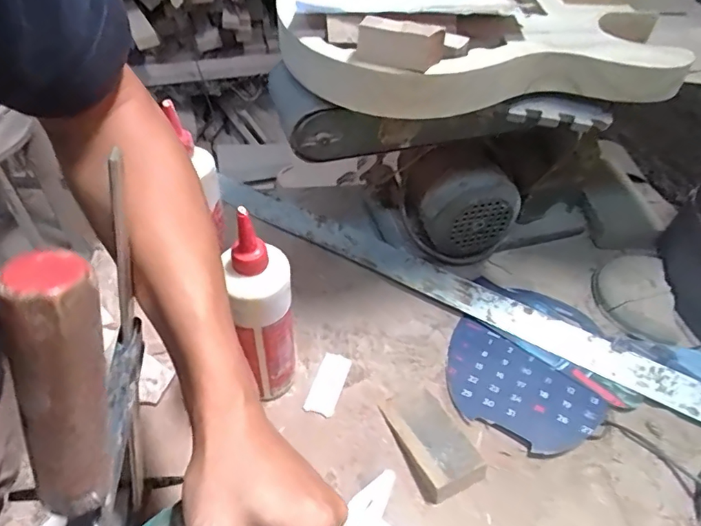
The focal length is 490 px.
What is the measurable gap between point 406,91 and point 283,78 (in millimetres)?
147

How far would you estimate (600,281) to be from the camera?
0.638 metres

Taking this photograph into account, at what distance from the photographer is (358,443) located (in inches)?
19.95

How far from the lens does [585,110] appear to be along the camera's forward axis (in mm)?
460

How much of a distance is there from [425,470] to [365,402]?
9.9cm

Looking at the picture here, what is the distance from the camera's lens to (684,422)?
1.724 ft

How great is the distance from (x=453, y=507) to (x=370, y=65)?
408mm

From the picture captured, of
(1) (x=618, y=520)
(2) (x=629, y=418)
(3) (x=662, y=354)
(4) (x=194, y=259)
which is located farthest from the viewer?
(3) (x=662, y=354)

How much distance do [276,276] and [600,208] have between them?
53.0cm

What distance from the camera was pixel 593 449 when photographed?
506mm

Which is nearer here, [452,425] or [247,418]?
[247,418]

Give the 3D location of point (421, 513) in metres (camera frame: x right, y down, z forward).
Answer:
(0.066, 0.235, 0.460)

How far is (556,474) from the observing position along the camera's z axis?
1.602 ft

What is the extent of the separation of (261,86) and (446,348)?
128.5 centimetres

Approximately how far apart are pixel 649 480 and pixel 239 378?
0.433 meters

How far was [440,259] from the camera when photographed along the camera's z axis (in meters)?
0.671

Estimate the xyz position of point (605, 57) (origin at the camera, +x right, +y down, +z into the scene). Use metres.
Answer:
(0.222, -0.179, 0.427)

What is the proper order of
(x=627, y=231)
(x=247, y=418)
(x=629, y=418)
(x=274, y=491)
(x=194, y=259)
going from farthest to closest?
(x=627, y=231)
(x=629, y=418)
(x=194, y=259)
(x=247, y=418)
(x=274, y=491)

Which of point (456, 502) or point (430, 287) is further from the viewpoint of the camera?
point (430, 287)

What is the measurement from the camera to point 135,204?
12.04 inches

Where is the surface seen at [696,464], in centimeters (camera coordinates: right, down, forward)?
(35.4, 20.6, 50.2)

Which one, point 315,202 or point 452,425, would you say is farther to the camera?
point 315,202

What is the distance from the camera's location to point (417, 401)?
0.538 m
